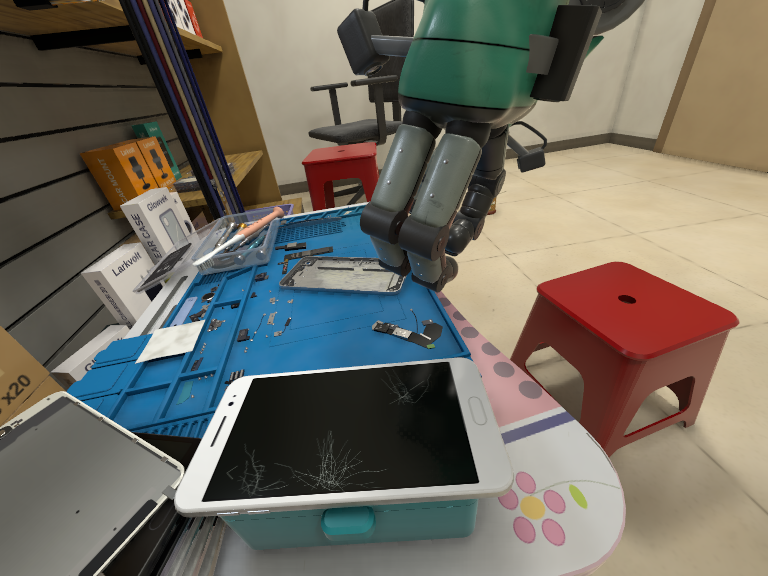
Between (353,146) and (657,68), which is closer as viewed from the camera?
(353,146)

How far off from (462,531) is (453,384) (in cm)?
7.2

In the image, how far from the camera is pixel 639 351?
0.471 metres

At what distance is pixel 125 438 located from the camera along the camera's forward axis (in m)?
0.193

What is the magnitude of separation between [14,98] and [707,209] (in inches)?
95.90

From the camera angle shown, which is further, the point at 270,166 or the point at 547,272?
the point at 270,166

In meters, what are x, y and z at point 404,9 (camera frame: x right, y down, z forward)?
(0.096, -1.309, 1.456)

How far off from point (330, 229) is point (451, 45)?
0.434 meters

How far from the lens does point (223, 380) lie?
27.2 cm

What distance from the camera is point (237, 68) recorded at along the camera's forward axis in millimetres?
1452

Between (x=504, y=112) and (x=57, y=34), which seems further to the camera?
(x=57, y=34)

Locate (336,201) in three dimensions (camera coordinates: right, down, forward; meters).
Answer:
(-0.328, -0.597, 2.136)

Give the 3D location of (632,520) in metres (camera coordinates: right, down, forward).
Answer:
(0.416, 0.389, 0.518)

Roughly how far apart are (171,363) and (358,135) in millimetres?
1525

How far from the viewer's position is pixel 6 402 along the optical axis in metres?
0.421

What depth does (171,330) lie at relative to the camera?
0.333 metres

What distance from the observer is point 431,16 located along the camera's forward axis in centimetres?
11.4

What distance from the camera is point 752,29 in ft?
5.411

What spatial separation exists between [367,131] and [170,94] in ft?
3.589

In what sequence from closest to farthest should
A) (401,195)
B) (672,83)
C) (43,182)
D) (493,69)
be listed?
(493,69)
(401,195)
(43,182)
(672,83)

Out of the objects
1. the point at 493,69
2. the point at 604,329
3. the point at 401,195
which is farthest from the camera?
the point at 604,329

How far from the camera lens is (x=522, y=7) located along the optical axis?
112mm

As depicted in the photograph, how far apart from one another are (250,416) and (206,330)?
200mm
